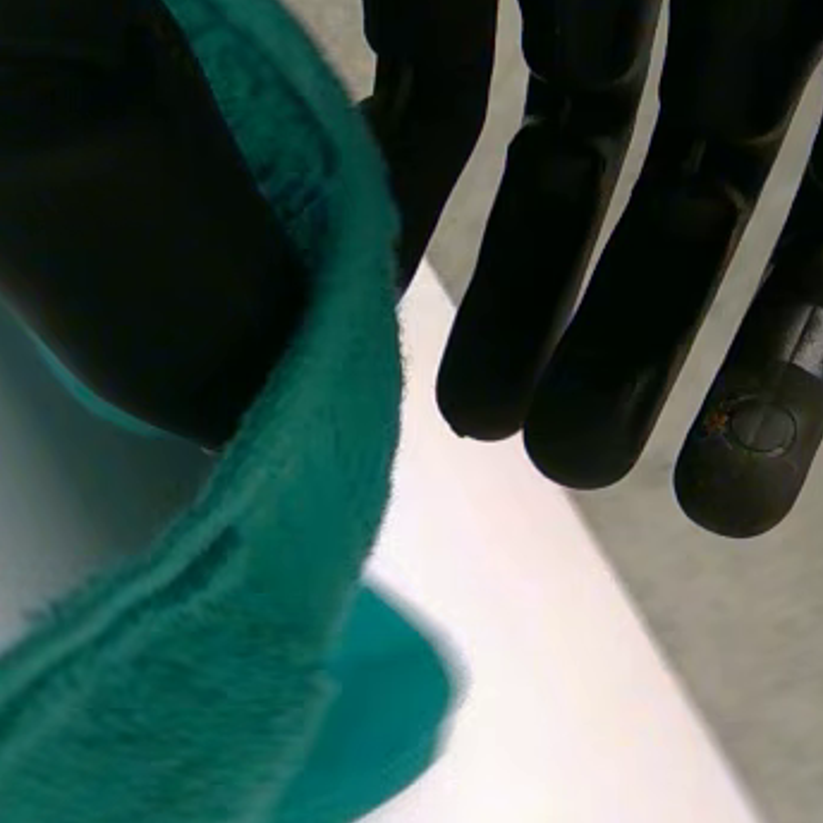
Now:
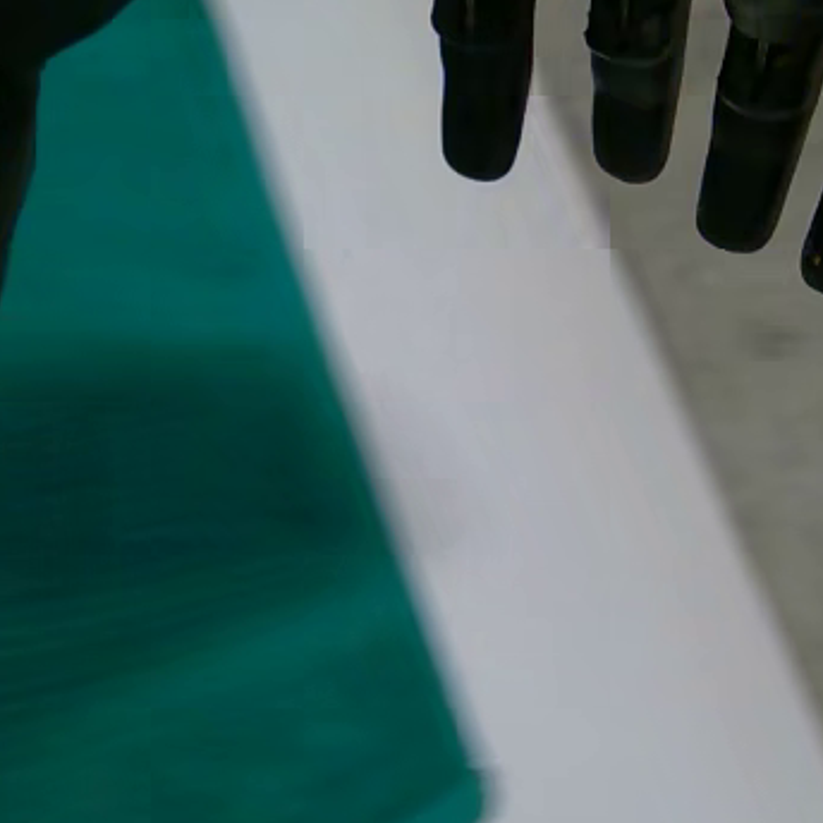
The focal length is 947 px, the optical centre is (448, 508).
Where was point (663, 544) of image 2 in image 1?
[582, 654]
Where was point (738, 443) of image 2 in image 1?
[644, 561]
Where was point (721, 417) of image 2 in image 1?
[627, 541]
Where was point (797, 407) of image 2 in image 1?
[687, 526]
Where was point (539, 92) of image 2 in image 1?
[445, 292]
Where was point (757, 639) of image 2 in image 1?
[680, 727]
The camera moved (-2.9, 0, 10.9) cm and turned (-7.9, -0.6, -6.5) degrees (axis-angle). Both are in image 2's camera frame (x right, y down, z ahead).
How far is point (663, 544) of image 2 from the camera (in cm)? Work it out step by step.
In image 1: (582, 654)
Lens distortion: small
Corrected for the turn = (582, 654) rotated by (7.9, 0.6, 6.5) degrees = (581, 537)
Disparity in x = 581 - 663 = -82 px
Pixels from centre = 581 - 448 = 133 px
Depth = (focal length * move right - pixels from centre * move ahead) / disparity = (947 * (-2.9) - 133 * 10.9) / (-82) = (-2746.3 - 1449.7) / (-82) = -4196 / (-82) = 51.2 cm
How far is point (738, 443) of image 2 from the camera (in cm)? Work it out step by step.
In image 1: (644, 561)
Lens distortion: small
Corrected for the turn = (644, 561) rotated by (7.9, 0.6, 6.5) degrees = (655, 453)
Disparity in x = 655 - 738 = -83 px
Pixels from centre = 655 - 448 = 207 px
Depth = (focal length * move right - pixels from centre * move ahead) / disparity = (947 * (-2.9) - 207 * 10.9) / (-83) = (-2746.3 - 2256.3) / (-83) = -5002.6 / (-83) = 60.3 cm
